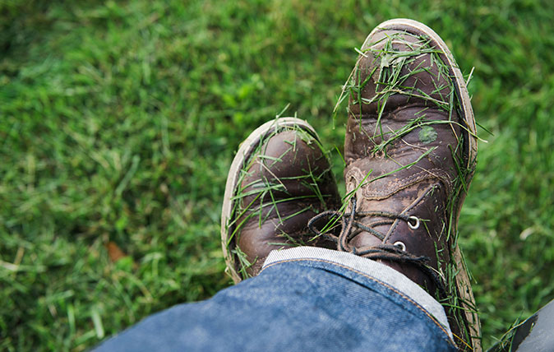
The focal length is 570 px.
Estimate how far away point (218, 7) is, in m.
0.70
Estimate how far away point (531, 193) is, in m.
0.63
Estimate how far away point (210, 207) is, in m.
0.65
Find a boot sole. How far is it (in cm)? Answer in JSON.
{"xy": [236, 177], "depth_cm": 55.5}
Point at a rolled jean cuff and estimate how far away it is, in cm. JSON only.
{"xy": [368, 273], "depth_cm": 40.7}
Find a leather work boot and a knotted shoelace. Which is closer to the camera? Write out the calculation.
Leather work boot: pixel (274, 195), depth ≈ 54.6 cm
Knotted shoelace: pixel (376, 250), depth ≈ 45.3 cm
Comparison: 45.3 < 54.6
Closer to the camera: knotted shoelace
